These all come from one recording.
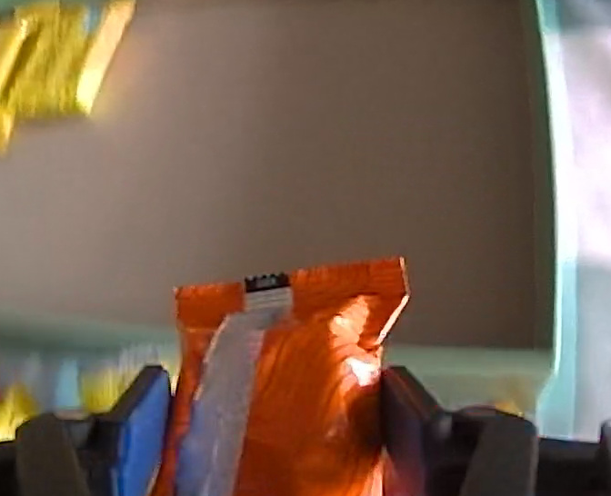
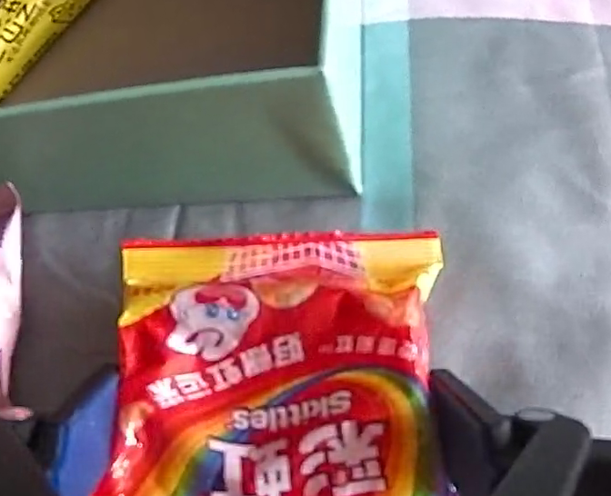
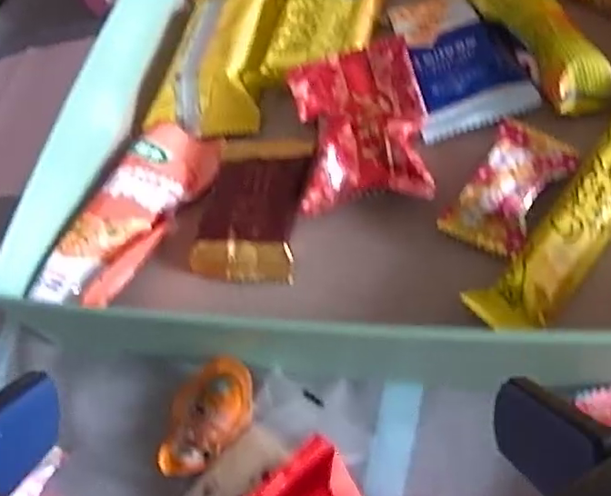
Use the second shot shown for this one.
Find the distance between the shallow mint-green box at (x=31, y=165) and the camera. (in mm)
The shallow mint-green box at (x=31, y=165) sits about 185 millimetres away.
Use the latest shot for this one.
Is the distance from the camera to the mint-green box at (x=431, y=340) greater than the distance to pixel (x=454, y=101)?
no
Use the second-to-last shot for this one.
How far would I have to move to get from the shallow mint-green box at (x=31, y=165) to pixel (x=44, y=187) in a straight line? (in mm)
~14 millimetres
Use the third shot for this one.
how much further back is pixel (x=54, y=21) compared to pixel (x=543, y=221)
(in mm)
Pixel (x=54, y=21) is farther by 244 millimetres.
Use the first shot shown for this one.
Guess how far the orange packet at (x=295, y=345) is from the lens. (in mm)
Looks like 132 millimetres.
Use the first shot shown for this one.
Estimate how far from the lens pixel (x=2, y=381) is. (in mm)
About 292 millimetres from the camera.
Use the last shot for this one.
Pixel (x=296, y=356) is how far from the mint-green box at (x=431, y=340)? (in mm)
Best guess: 58 millimetres.
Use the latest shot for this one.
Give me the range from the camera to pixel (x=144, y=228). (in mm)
Maybe 310 millimetres.
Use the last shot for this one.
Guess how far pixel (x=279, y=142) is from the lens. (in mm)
325 millimetres or so.
